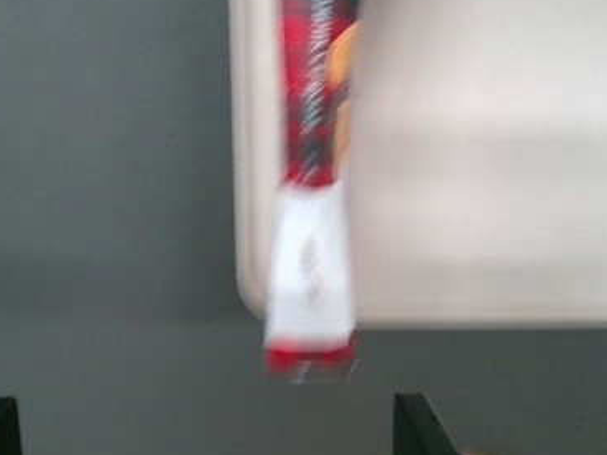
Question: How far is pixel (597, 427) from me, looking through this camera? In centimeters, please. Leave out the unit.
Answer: 43.5

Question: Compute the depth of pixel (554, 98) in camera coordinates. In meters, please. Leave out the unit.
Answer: 0.371

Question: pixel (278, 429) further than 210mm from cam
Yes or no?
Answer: yes

